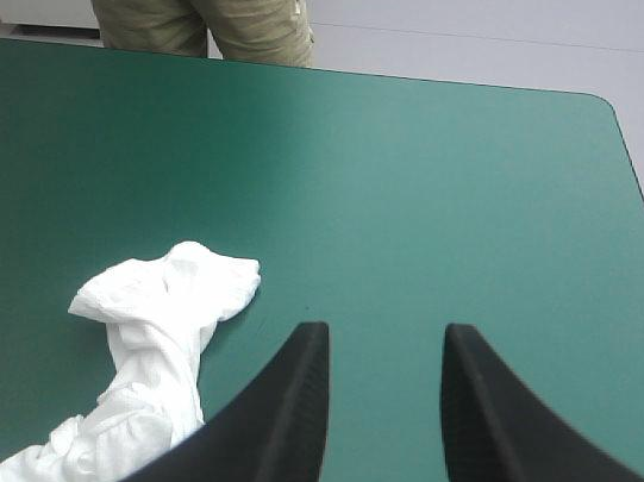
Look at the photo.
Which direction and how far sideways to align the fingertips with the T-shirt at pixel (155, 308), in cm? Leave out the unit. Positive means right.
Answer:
-17.6
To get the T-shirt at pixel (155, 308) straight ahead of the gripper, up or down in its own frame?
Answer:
down
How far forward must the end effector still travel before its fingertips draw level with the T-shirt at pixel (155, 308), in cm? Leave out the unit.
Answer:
29.8
